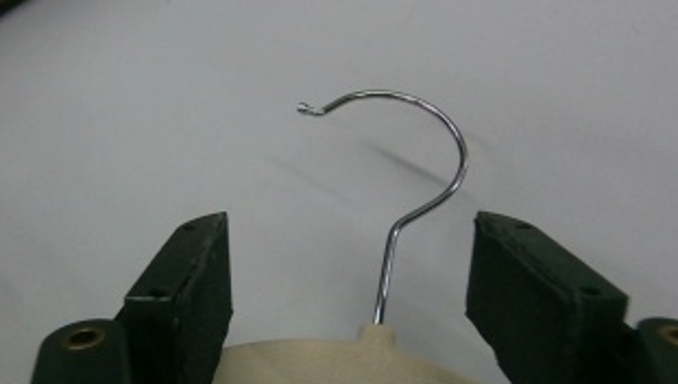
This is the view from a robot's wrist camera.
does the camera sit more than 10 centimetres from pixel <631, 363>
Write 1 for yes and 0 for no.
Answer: 0
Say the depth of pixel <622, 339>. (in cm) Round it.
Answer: 7 centimetres.
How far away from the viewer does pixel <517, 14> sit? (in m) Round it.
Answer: 0.21 metres.
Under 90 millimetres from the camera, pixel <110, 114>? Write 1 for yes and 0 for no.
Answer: 0
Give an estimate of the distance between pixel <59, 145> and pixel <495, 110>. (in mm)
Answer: 173 millimetres.
